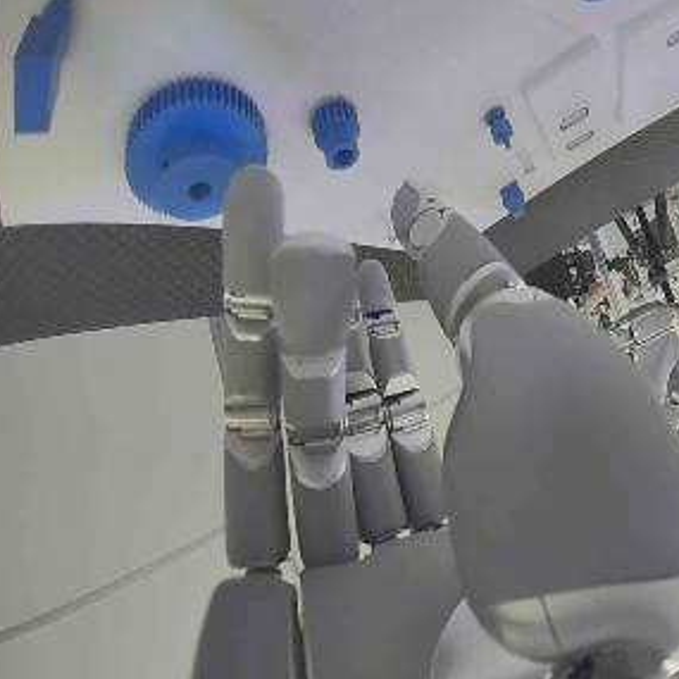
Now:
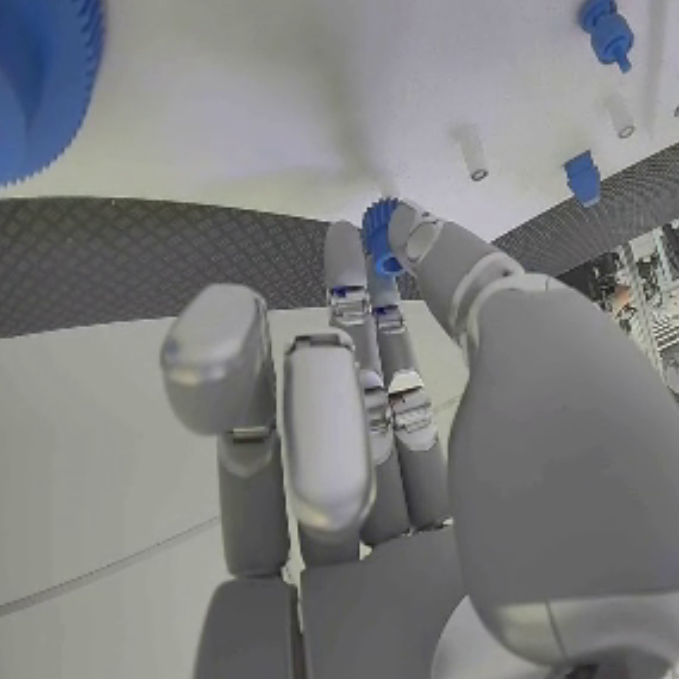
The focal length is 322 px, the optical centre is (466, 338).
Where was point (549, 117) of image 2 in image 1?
[479, 169]
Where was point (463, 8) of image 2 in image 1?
[421, 135]
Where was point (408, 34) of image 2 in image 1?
[396, 150]
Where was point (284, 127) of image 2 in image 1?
[334, 195]
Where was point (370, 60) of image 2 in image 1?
[378, 162]
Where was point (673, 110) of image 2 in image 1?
[564, 148]
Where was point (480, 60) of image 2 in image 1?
[432, 153]
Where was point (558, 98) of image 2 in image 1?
[483, 158]
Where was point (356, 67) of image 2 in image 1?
[371, 166]
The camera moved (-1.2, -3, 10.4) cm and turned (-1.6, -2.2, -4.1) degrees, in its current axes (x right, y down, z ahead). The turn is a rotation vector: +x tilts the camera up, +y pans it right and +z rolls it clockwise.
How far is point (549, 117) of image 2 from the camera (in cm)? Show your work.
In image 1: (479, 169)
Lens distortion: too large to triangulate
Depth by eye ≈ 14.2 cm
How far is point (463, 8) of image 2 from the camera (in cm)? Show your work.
In image 1: (421, 135)
Lens distortion: too large to triangulate
Depth by eye ≈ 7.5 cm
